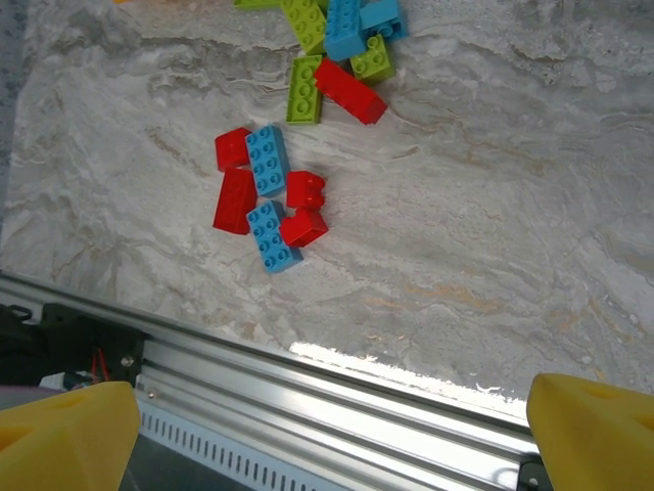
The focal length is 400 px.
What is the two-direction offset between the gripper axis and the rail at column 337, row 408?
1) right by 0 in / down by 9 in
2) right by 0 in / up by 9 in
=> 1
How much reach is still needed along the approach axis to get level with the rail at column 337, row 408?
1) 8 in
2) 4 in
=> 1
